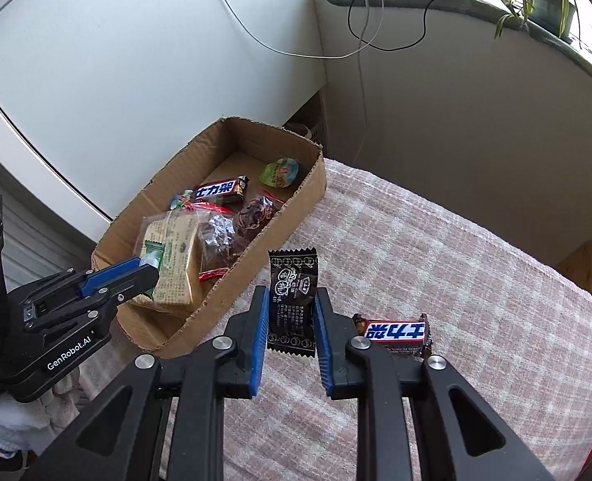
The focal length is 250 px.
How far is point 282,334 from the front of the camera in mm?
117

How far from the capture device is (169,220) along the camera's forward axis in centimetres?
25.2

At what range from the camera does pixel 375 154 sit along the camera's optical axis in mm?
715

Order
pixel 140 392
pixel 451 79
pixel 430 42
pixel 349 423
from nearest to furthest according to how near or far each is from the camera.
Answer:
pixel 140 392 → pixel 349 423 → pixel 430 42 → pixel 451 79

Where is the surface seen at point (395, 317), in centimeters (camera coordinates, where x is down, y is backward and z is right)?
(7.2, -21.7, 9.2)

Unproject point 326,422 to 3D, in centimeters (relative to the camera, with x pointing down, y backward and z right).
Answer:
(16.0, -18.1, 2.8)

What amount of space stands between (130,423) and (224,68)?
1.511 ft

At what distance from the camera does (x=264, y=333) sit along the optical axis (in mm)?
95

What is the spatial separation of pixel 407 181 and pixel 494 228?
0.33m

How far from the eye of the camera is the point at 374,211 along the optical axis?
269 millimetres

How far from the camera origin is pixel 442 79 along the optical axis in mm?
401

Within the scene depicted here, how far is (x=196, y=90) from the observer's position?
1.077ft

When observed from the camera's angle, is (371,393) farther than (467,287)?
No

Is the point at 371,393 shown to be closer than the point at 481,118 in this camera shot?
Yes

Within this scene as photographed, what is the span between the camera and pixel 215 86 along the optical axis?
1.161 feet

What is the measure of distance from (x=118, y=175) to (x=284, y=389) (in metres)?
0.34

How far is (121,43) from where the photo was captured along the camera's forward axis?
18.6 cm

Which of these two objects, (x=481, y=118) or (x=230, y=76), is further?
(x=481, y=118)

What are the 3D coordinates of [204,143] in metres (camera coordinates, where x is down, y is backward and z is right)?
(-0.129, -0.306, -0.121)

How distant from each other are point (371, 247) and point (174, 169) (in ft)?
0.84

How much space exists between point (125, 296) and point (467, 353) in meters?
0.29

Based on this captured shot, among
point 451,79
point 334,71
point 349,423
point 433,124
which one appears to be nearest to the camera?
point 349,423

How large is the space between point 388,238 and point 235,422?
24.0 cm
